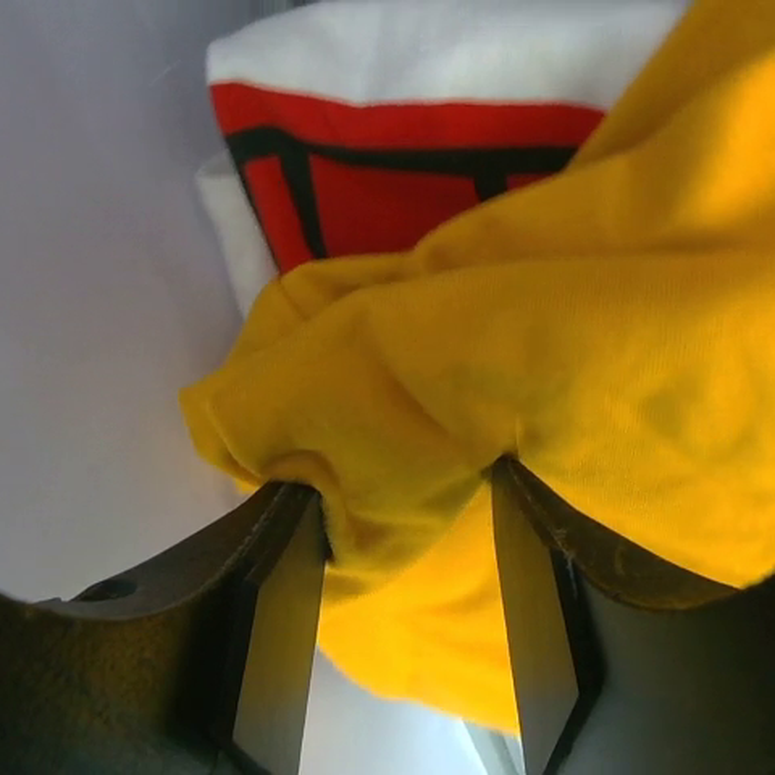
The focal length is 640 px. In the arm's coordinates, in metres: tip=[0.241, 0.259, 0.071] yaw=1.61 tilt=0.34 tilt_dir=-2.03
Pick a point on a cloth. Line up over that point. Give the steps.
Cloth: at (690, 323)
Spot straight below the gripper: (410, 468)
Offset right in the picture ≈ 0.052 m
Offset up in the picture ≈ 0.043 m
Picture right, in the arm's axes = (cos(yaw), sin(yaw)) = (cos(1.61), sin(1.61)) = (-0.039, 0.999)
Picture up, in the arm's axes = (-sin(yaw), cos(yaw)) = (-0.999, -0.039)
Move = offset right · picture right + offset up · picture up = 0.052 · (-0.039, 0.999) + 0.043 · (-0.999, -0.039) = (-0.045, 0.050) m
Target = tip + move = (0.241, 0.259) + (-0.045, 0.050) = (0.196, 0.309) m
Distance to move = √((-0.045)² + 0.050²) = 0.067 m
Lined up before moving (within 0.02 m)? 0.067 ≥ 0.02, so no
